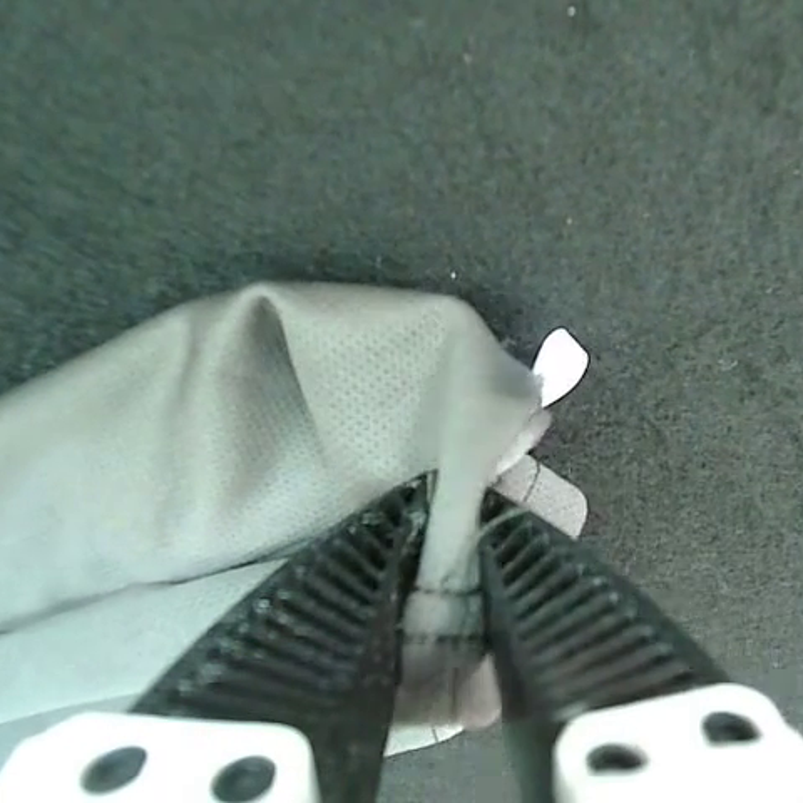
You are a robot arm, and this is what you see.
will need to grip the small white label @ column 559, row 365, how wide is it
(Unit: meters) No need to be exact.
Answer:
Roughly 0.01 m
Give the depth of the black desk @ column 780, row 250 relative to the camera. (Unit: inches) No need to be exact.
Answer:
Roughly 6 in
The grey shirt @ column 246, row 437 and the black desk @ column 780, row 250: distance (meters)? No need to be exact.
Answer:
Roughly 0.11 m
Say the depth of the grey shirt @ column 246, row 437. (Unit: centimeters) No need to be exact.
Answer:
Roughly 15 cm
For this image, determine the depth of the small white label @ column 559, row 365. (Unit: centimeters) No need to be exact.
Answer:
Roughly 15 cm
